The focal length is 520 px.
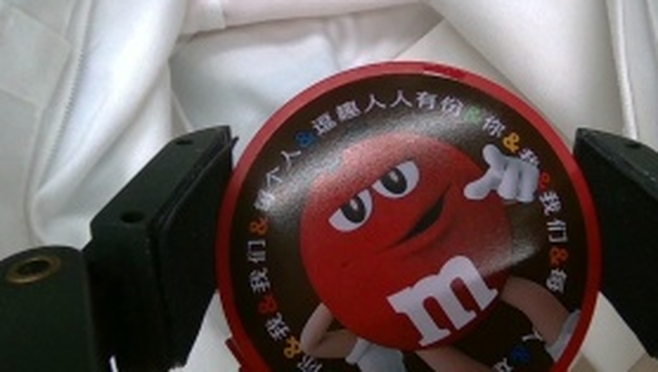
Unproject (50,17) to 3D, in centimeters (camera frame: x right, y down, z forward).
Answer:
(-9.0, -5.5, 17.1)

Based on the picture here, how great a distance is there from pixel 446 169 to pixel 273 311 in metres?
0.032

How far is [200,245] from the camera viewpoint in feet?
0.270

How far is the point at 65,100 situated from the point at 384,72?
14.6 centimetres

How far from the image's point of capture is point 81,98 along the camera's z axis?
18.5cm

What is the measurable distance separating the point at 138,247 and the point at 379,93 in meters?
0.039

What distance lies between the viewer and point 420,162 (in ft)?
0.240

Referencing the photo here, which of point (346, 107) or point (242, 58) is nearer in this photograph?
point (346, 107)

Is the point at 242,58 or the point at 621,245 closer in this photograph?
the point at 621,245

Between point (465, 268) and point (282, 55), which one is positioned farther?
point (282, 55)

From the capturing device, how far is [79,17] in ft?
0.595

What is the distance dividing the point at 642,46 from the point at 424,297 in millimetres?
138

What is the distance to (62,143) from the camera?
0.182m

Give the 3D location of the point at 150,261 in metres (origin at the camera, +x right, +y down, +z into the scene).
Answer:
(-0.023, 0.010, 0.070)

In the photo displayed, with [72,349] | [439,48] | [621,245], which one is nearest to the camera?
[72,349]

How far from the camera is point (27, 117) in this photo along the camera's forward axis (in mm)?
172

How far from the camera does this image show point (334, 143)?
0.075 meters

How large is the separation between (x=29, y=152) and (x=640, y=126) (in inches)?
7.77

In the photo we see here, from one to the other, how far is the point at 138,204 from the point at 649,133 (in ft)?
0.490

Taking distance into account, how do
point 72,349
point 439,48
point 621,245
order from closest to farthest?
point 72,349
point 621,245
point 439,48

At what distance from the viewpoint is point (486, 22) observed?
7.46 inches

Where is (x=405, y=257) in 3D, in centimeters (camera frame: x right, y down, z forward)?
(1.1, 1.0, 7.2)

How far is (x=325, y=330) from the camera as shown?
73 mm
